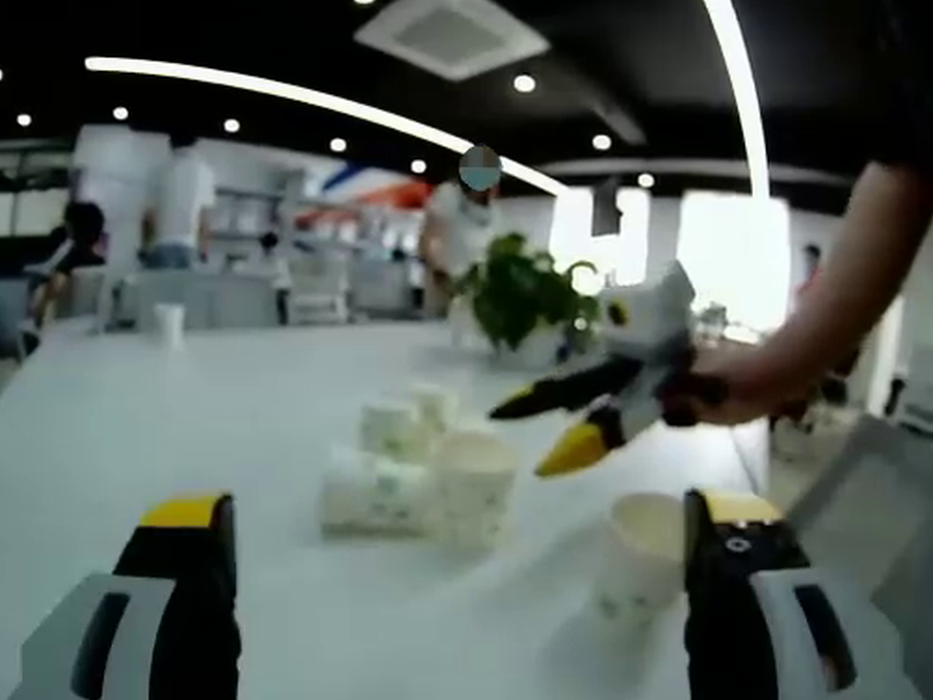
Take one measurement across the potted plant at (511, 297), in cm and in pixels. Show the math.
Physical size ≈ 32.1 cm
Opposite edges: (464, 278), (589, 330)
Size in pixels = √((589 - 464)² + (330 - 278)²) = 135 px
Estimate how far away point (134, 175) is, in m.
3.343
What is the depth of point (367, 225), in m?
5.737
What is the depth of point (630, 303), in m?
0.286
